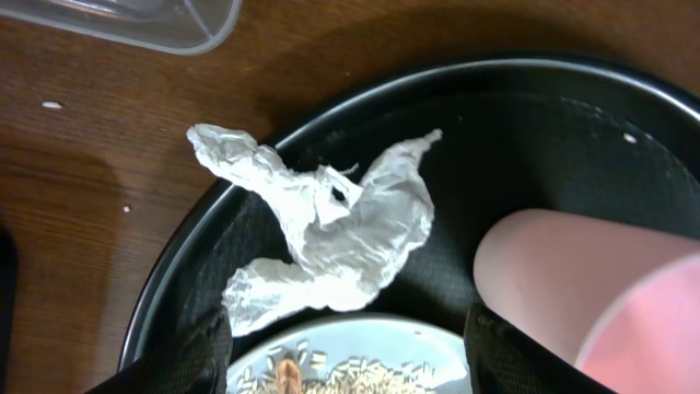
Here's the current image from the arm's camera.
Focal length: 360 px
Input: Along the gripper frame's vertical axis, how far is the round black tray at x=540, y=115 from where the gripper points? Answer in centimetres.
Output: up by 3.3
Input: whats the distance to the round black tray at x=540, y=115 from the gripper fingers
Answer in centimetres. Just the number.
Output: 14.0
